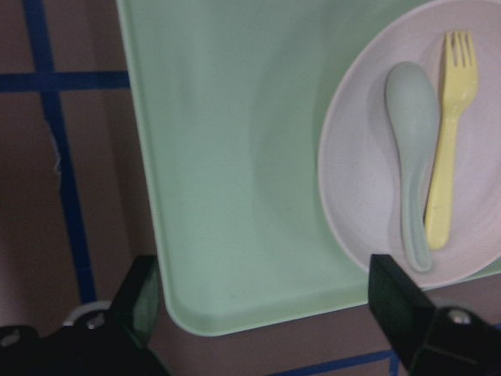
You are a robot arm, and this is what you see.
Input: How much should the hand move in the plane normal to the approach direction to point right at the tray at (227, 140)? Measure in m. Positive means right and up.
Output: [-0.018, +0.039]
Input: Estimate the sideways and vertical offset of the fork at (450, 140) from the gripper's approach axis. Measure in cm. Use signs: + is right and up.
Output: [+13.9, +3.5]
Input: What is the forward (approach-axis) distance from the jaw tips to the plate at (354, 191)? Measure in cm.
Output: 12.4
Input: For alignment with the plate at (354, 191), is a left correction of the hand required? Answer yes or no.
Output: No.
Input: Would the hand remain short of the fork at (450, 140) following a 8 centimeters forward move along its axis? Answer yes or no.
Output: Yes.
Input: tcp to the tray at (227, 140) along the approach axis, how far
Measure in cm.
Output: 10.2
